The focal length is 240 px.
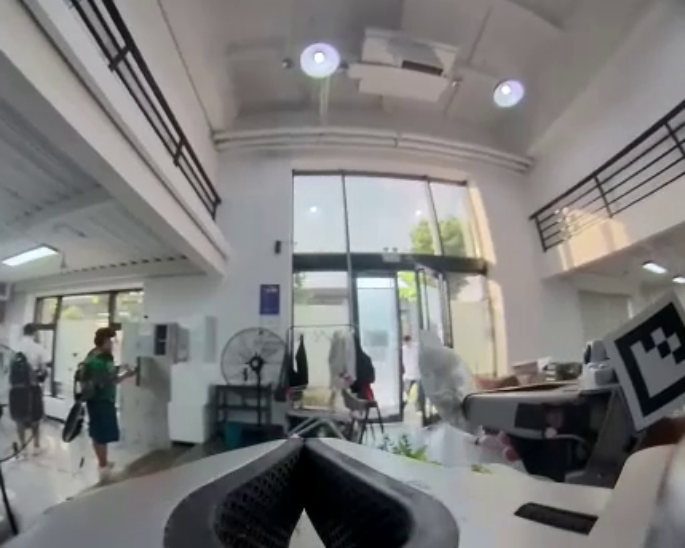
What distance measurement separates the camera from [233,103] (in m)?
4.109

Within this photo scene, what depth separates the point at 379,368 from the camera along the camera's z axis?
3.728 meters

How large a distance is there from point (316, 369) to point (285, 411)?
2.664 feet

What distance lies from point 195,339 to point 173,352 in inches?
14.13

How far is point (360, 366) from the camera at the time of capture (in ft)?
10.653

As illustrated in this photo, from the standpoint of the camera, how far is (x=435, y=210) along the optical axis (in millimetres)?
4773

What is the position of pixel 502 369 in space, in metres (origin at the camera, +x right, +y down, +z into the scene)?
(2.919, 1.570, 3.834)

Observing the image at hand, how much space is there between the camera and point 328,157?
4569 mm

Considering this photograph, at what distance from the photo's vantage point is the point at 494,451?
217.3 centimetres

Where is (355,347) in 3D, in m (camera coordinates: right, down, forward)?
(0.197, 1.019, 3.294)

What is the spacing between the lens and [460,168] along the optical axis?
4931mm

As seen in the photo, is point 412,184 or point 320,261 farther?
point 412,184

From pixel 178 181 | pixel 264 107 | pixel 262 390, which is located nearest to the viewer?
pixel 178 181

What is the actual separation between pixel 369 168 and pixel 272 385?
14.121 feet

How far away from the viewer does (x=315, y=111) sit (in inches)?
183.08

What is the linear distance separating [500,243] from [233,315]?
195.11 inches

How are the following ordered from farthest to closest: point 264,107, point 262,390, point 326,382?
point 264,107
point 326,382
point 262,390

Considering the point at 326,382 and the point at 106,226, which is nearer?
the point at 106,226

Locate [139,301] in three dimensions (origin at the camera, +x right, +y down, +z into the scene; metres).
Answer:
(-3.561, 0.347, 3.357)

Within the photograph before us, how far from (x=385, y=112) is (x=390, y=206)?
2132 millimetres

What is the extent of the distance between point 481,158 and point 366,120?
2421 mm

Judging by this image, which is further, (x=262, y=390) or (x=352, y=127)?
(x=352, y=127)

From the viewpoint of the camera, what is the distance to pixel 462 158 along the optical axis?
480.4cm
